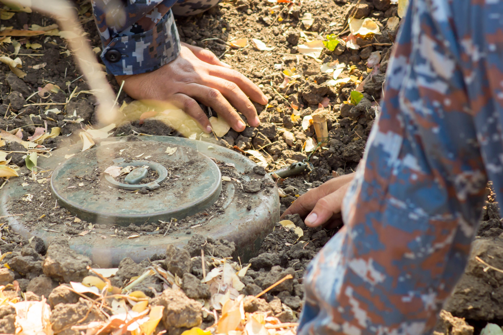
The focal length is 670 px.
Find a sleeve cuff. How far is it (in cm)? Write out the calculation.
Position in the image: (143, 49)
Edges: (105, 65), (177, 34)
Size in the image = sqrt((177 - 105)^2 + (65 - 34)^2) = 78 px
Real size: about 10.2 cm
Distance = focal length * real size / size in the image = 670 * 10.2 / 78 = 87.6 cm
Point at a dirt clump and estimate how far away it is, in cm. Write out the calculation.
Position in the image: (65, 263)
Edges: (33, 250), (87, 274)
Size in the image = sqrt((87 - 33)^2 + (274 - 250)^2) = 59 px
Real size: about 5.4 cm
Distance = focal length * real size / size in the image = 670 * 5.4 / 59 = 61.3 cm
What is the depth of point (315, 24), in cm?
103.0
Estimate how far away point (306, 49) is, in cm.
100.3
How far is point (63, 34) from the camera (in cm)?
96.6
